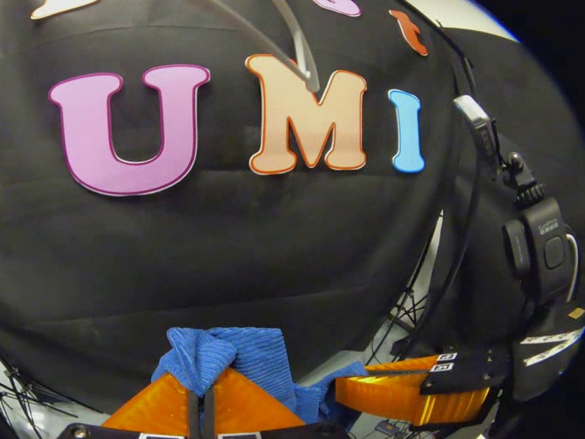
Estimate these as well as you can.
<question>How far off is the spot at pixel (202, 80) from whoever took this picture? Measure in inches. Leave out the unit.</question>
<answer>16.3</answer>
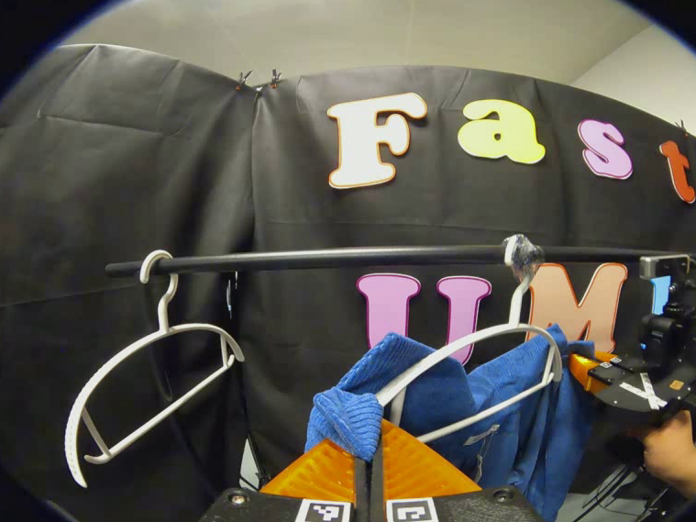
<question>How far off is the spot at pixel (579, 272) from whoever took this picture? Measure in inches. Leave out the unit.</question>
<answer>21.1</answer>
